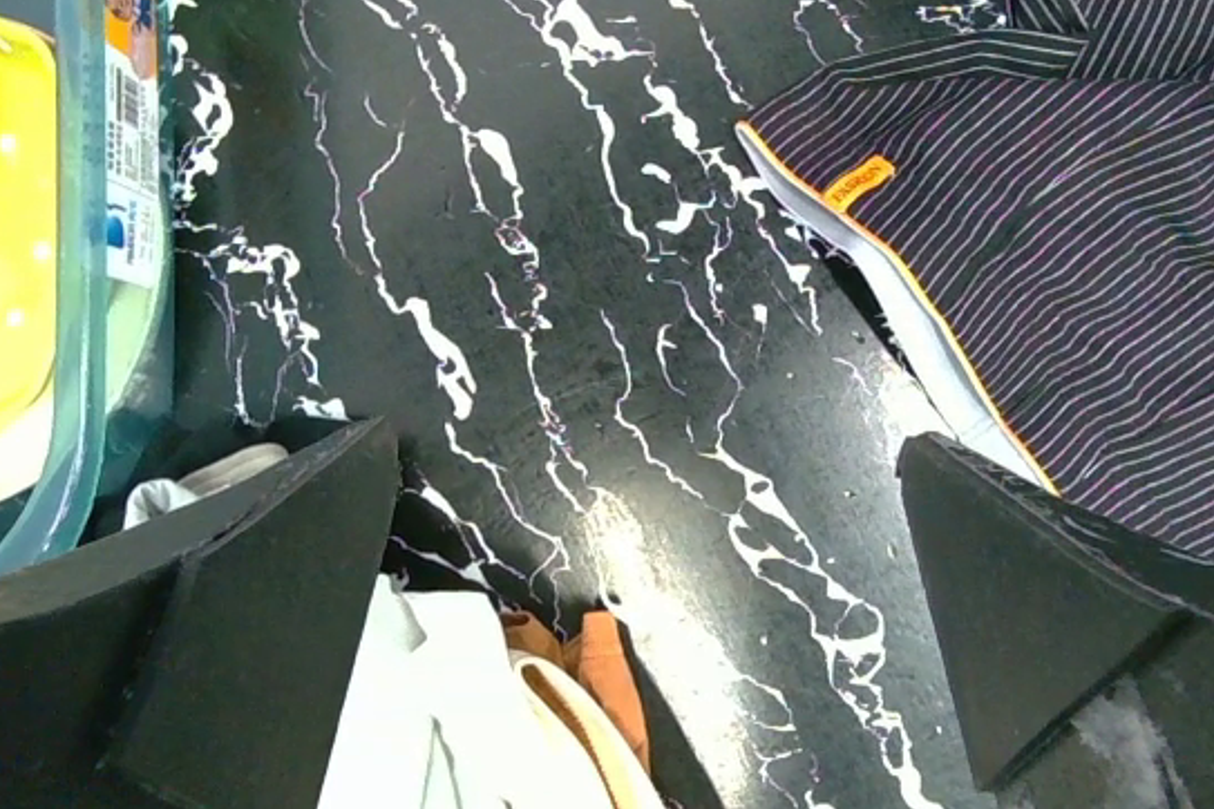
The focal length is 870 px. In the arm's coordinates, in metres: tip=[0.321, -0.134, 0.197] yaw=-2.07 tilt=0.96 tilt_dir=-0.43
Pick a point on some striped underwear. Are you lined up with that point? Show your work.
Striped underwear: at (1098, 204)
Spot straight below the gripper: (705, 427)
Offset right in the picture ≈ 0.144 m
Offset up in the picture ≈ 0.083 m
Picture right, in the arm's axes = (cos(yaw), sin(yaw)) = (cos(-2.07), sin(-2.07)) = (-0.479, -0.878)
Picture up, in the arm's axes = (-sin(yaw), cos(yaw)) = (0.878, -0.479)
Move = offset right · picture right + offset up · picture up = 0.144 · (-0.479, -0.878) + 0.083 · (0.878, -0.479) = (0.004, -0.166) m
Goal = tip + move = (0.321, -0.134) + (0.004, -0.166) = (0.325, -0.300) m
Distance to move = √(0.004² + (-0.166)²) = 0.166 m
Lined up (within 0.02 m)? 0.166 ≥ 0.02, so no
